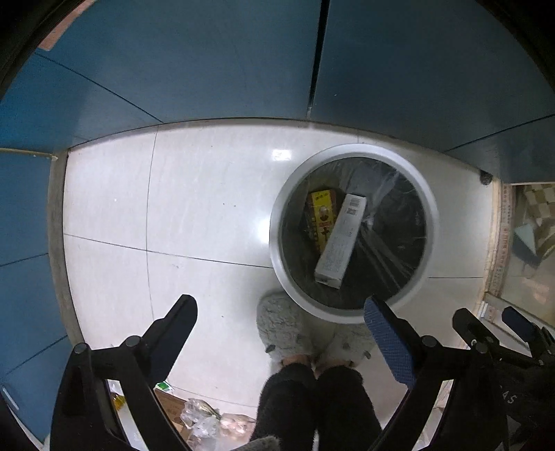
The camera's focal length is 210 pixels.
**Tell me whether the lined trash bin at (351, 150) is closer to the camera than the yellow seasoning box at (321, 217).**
Yep

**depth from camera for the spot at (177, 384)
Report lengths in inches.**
About 25.2 inches

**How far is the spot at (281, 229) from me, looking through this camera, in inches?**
About 12.7 inches

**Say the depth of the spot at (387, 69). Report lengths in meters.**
About 0.186 meters

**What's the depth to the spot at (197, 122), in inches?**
About 21.2 inches

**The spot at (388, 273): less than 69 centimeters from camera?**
Yep

